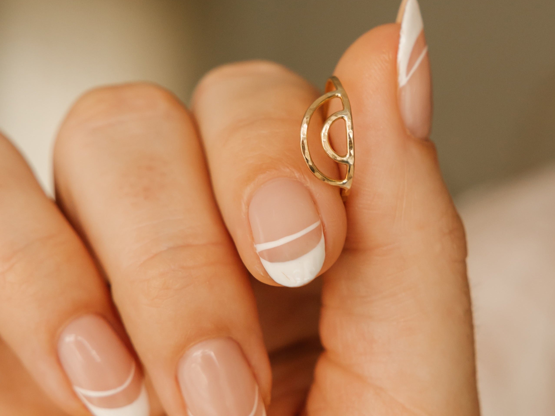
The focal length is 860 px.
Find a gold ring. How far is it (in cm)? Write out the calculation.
Pixel: (324, 136)
Opposite edges: (329, 79), (344, 196)
Apparent span = sqrt((344 - 329)**2 + (196 - 79)**2) = 118 px
Real span ~ 1.7 cm
Distance from the camera = focal length * real span / apparent span = 860 * 1.7 / 118 = 12.4 cm
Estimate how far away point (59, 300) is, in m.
0.130
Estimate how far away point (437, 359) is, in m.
0.129
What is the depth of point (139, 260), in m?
0.128
